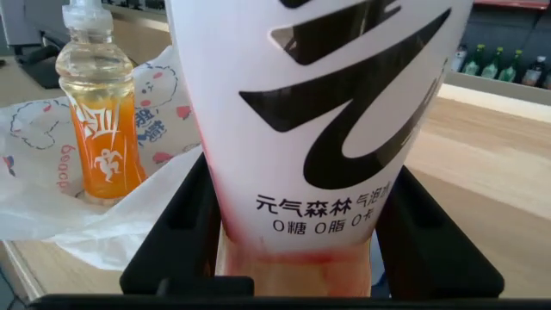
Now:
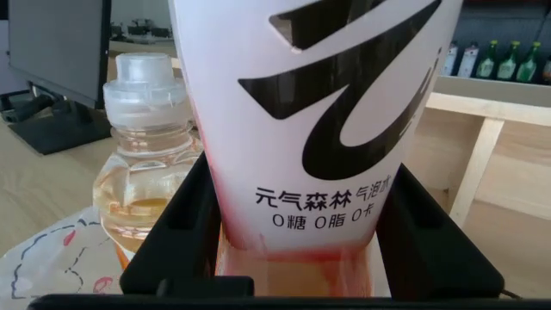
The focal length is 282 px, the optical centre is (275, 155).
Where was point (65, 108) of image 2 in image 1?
hidden
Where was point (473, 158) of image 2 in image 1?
hidden
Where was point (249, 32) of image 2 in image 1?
moved
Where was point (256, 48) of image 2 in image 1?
moved
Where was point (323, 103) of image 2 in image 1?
moved
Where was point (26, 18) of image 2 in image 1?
out of view
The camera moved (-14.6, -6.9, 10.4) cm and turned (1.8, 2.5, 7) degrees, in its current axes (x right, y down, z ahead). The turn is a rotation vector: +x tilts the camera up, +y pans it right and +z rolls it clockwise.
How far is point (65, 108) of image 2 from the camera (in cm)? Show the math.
Same point in image 1: hidden, so can't triangulate
Depth by eye ≈ 75.8 cm
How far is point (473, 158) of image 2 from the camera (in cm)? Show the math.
Same point in image 1: hidden, so can't triangulate
Depth by eye ≈ 33.9 cm
